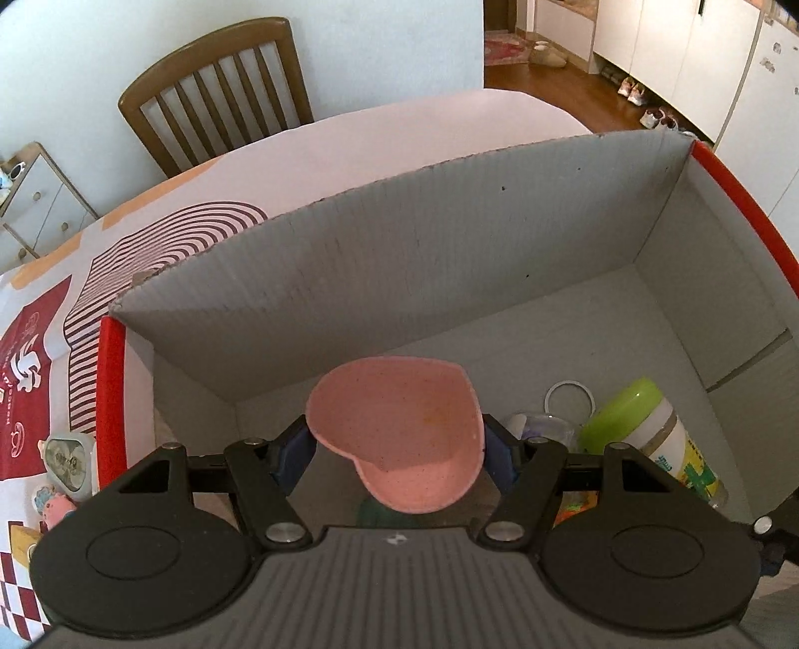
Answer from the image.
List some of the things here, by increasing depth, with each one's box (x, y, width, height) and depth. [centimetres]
- white bottle with green lid: [580, 378, 148, 130]; 13.0 cm
- wooden chair: [118, 17, 196, 160]; 59.7 cm
- shoe: [639, 108, 27, 21]; 134.1 cm
- shoe: [628, 82, 20, 24]; 142.5 cm
- shoe: [529, 44, 38, 24]; 170.3 cm
- red rug: [484, 32, 46, 34]; 183.8 cm

